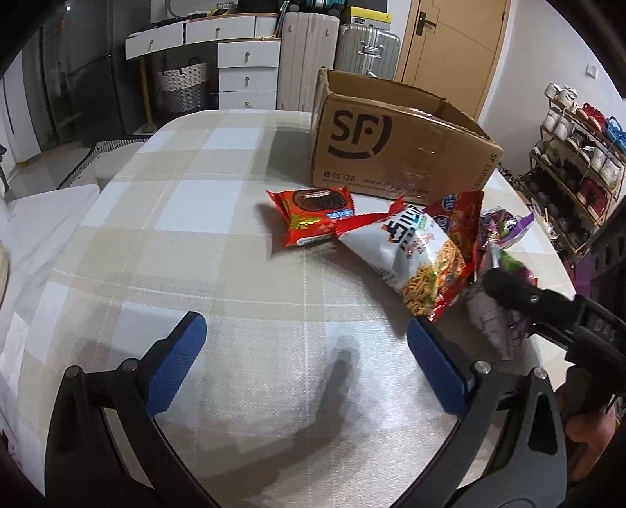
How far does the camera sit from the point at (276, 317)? Around 18.8 cm
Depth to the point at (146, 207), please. Around 25.5 cm
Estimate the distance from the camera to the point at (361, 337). Around 18.3 cm
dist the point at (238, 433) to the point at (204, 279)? Around 13.5 cm
